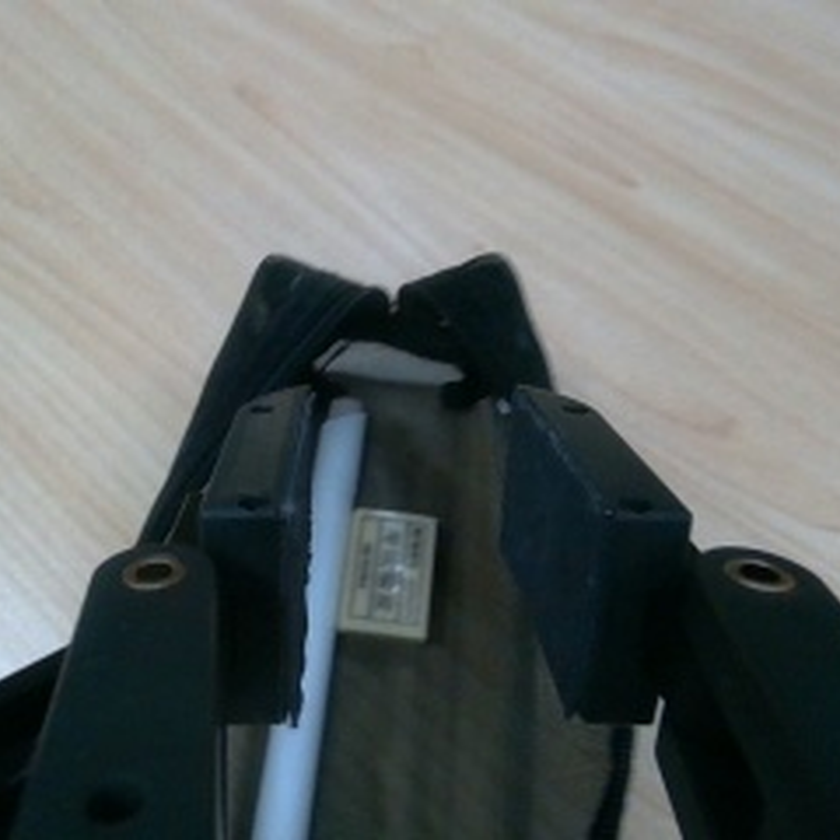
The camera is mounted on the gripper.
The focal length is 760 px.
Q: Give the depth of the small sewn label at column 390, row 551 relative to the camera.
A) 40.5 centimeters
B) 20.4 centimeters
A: B) 20.4 centimeters
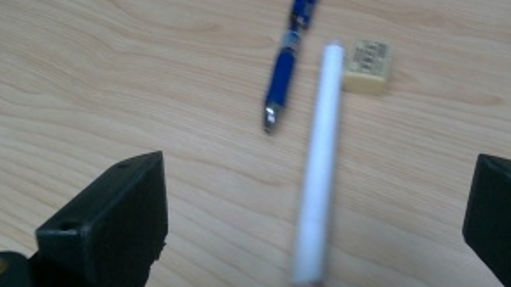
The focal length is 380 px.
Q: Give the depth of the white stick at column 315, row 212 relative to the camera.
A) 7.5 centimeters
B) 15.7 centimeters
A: B) 15.7 centimeters
